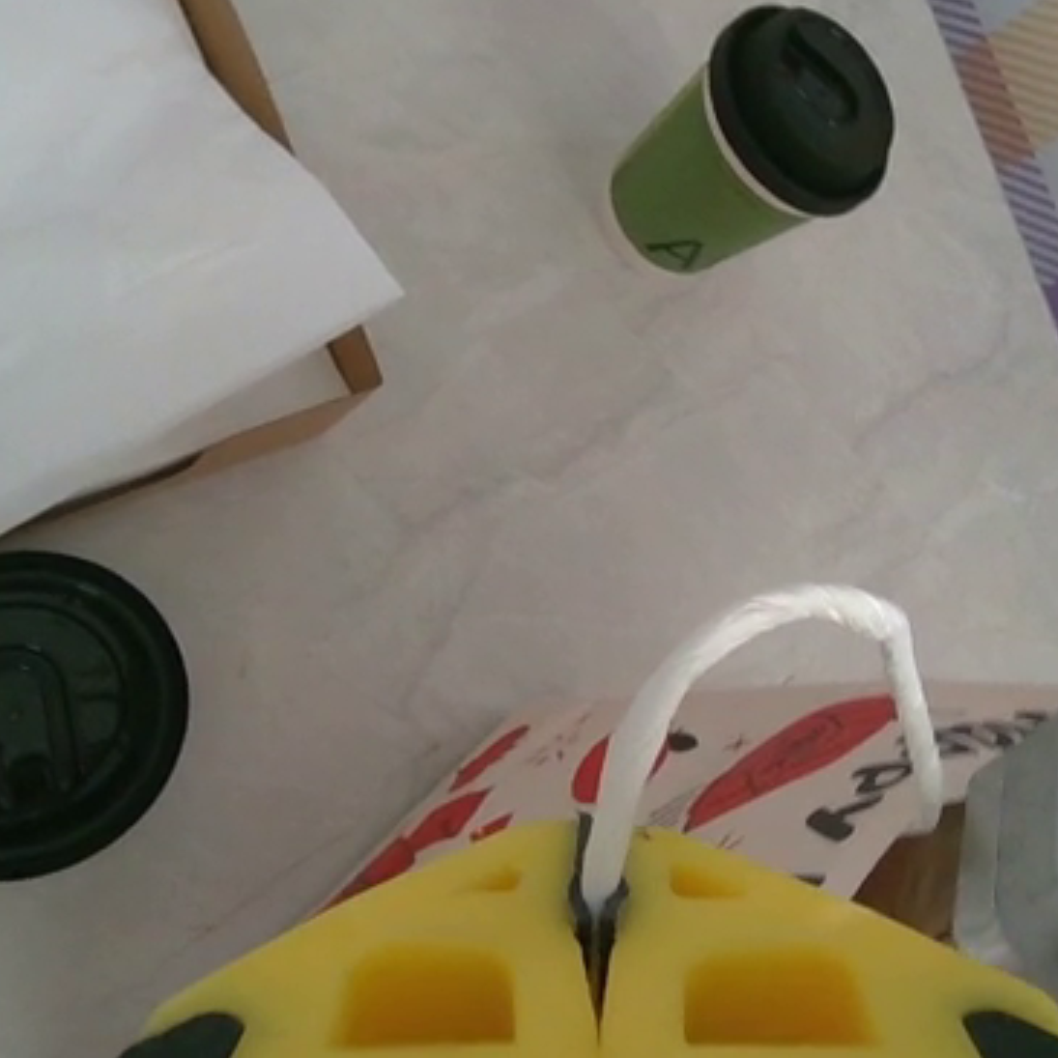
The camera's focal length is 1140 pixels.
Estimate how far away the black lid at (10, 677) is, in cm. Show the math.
Real size: about 8.8 cm
Edge pixels: (10, 555), (10, 876)
Size in pixels = 876 - 555 = 321 px
Depth = focal length * real size / size in pixels = 1140 * 8.8 / 321 = 31.3 cm
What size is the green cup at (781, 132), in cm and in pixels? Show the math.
Real size: about 12.3 cm
Edge pixels: (671, 271), (854, 42)
Size in pixels = sqrt((854 - 671)^2 + (271 - 42)^2) = 293 px
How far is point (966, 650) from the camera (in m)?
0.58
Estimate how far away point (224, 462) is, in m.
0.39
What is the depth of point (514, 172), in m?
0.51
